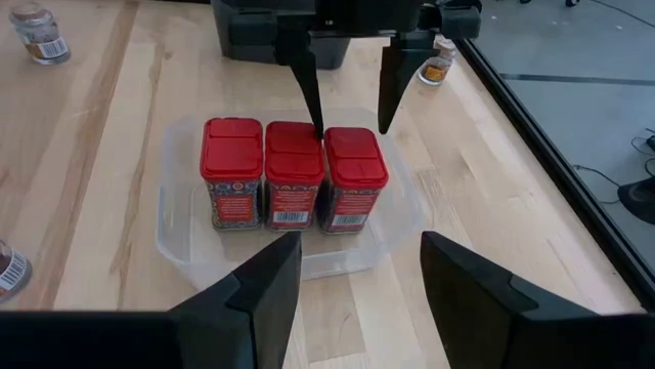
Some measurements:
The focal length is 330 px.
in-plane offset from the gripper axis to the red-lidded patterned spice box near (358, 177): Right 1.4cm; down 3.2cm
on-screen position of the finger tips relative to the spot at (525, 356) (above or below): Above
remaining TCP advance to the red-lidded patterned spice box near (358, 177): 15.3cm
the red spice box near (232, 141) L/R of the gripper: Left
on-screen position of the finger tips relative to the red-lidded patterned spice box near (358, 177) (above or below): Below
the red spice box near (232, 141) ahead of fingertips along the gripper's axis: 16.5cm
